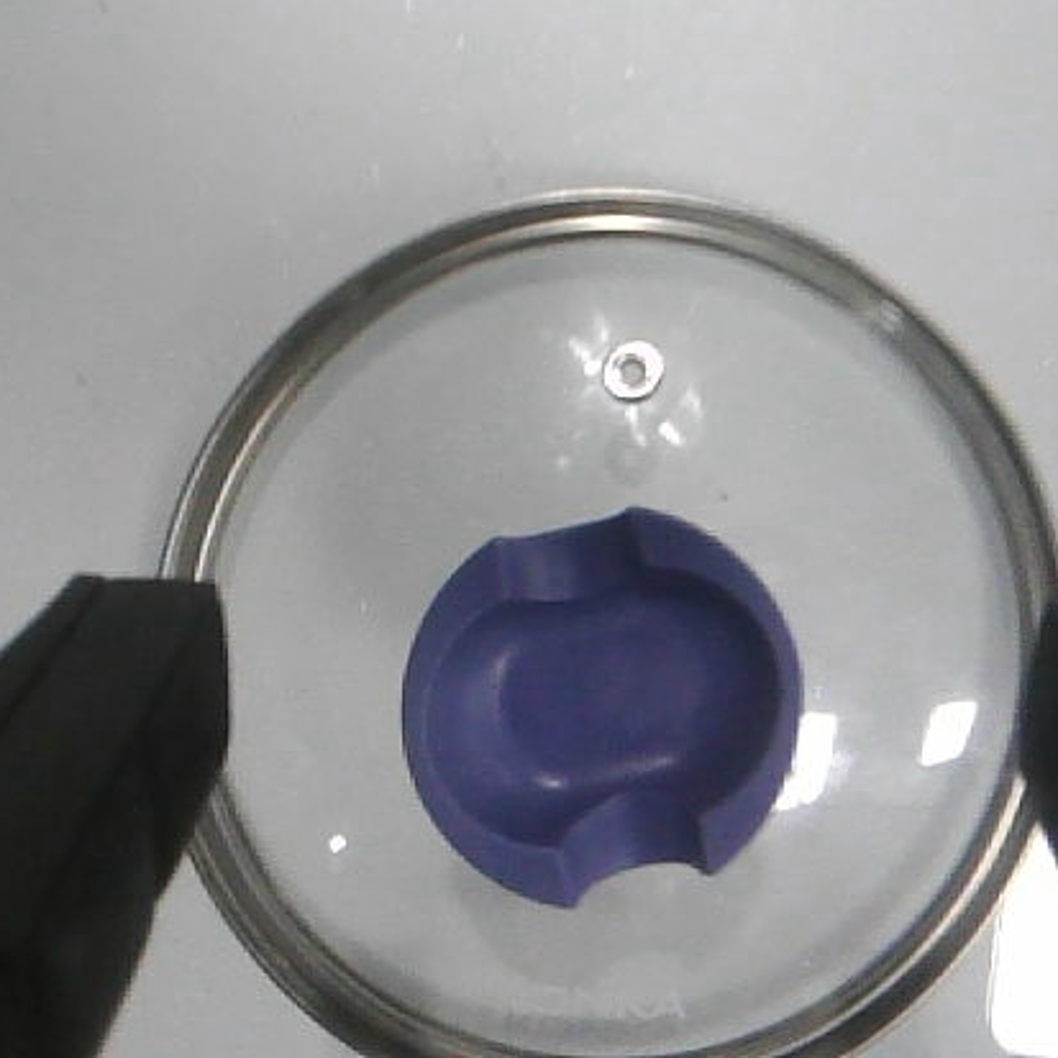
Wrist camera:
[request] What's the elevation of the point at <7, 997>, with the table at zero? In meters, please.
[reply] Its height is 0.175 m.
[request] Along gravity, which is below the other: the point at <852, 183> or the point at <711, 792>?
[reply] It's the point at <852, 183>.
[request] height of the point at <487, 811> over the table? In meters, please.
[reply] It's 0.054 m up.
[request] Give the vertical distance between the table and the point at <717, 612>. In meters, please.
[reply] Its height is 0.054 m.
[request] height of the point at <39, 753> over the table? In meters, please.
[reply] It's 0.161 m up.
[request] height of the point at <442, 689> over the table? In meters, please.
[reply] Its height is 0.053 m.
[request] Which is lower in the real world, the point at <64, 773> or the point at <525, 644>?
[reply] The point at <525, 644> is lower.
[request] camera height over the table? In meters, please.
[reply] The camera is at 0.243 m.
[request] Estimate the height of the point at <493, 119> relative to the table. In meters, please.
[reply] Its height is 0.000 m.
